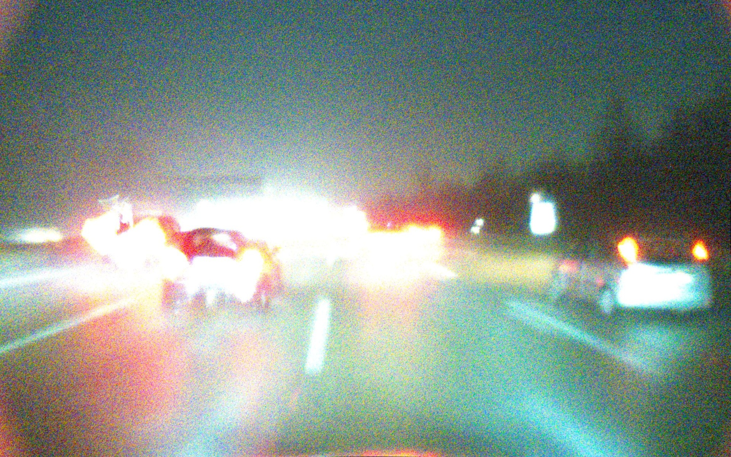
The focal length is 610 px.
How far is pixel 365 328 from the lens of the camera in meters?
9.07

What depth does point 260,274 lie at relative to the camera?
8684mm

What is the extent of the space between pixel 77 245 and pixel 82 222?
55 centimetres

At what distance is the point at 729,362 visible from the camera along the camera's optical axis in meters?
7.09

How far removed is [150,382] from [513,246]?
44.6 meters

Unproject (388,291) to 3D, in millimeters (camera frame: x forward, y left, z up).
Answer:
(13861, -394, -1422)

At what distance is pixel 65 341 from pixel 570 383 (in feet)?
20.2

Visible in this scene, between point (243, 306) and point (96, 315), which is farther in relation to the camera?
point (96, 315)

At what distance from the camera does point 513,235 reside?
159 feet

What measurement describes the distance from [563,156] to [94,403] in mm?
46213

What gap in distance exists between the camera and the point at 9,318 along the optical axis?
31.9ft

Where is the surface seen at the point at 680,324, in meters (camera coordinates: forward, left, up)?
(8.69, -4.37, -1.34)

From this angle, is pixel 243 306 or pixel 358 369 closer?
pixel 358 369

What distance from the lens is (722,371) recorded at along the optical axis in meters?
6.61

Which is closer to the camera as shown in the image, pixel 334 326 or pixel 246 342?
pixel 246 342

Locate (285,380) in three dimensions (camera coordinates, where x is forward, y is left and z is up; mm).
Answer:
(6163, 864, -1486)

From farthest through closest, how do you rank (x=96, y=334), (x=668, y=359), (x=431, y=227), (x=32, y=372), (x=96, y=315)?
(x=431, y=227) > (x=96, y=315) > (x=96, y=334) > (x=668, y=359) > (x=32, y=372)

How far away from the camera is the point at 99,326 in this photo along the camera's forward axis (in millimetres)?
9074

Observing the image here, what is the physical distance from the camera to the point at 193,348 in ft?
25.1

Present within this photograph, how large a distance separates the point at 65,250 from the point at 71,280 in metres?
0.74

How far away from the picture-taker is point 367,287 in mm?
14584

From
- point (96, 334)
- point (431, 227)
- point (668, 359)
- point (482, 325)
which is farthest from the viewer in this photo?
point (431, 227)

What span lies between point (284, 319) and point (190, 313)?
5.59 feet
